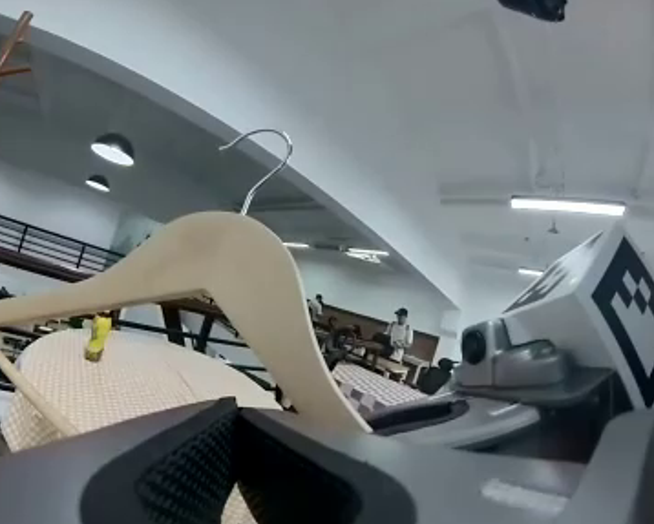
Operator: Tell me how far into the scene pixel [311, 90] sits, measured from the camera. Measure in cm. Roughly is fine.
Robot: 236 centimetres from the camera.
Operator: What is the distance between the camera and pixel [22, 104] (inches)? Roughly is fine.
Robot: Looks like 115 inches.
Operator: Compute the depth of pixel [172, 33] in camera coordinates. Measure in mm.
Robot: It's 1305 millimetres away.
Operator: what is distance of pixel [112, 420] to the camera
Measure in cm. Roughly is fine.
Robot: Depth: 50 centimetres.
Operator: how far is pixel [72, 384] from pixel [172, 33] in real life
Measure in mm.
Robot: Estimated: 2066 millimetres.
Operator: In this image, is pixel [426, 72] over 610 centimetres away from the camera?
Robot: no
